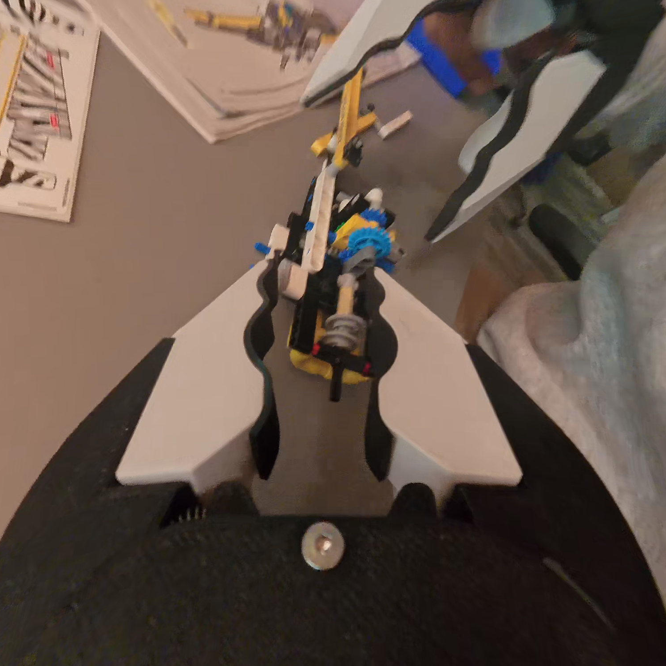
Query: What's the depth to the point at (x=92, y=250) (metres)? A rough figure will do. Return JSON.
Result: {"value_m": 0.15}
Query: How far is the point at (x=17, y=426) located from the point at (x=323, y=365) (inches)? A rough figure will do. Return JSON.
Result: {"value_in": 4}
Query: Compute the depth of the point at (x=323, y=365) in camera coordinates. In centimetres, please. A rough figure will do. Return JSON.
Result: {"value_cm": 17}
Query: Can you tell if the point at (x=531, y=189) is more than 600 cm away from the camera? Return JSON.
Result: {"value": false}
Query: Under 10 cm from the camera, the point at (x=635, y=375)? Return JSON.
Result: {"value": false}
